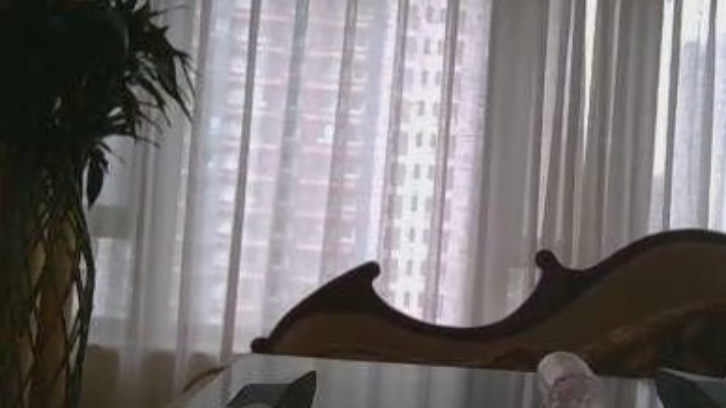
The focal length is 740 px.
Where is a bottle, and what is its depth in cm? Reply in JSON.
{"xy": [569, 388], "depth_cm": 77.8}
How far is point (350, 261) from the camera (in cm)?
282.2
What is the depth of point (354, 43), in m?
2.880
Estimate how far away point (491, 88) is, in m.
2.931
